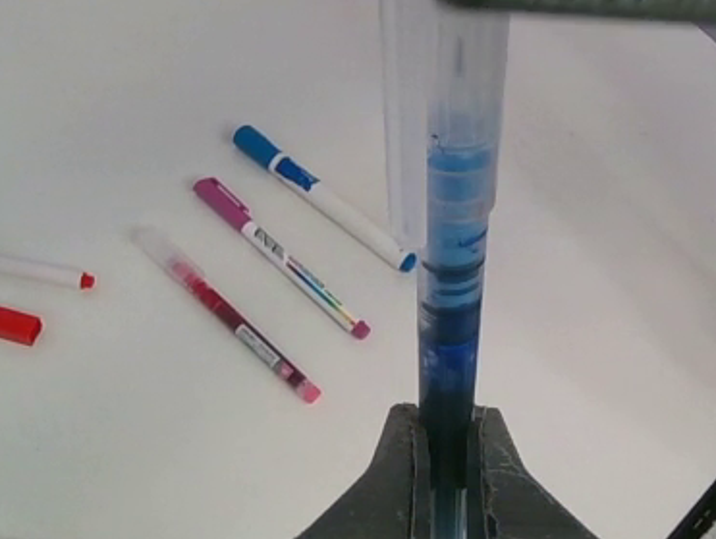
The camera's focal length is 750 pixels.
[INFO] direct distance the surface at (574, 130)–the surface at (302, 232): 24.6 centimetres.
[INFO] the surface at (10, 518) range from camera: 36.1 centimetres.
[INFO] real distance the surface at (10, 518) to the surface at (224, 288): 16.1 centimetres.
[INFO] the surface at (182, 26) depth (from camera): 56.2 centimetres.
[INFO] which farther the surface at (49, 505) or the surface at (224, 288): The surface at (224, 288).
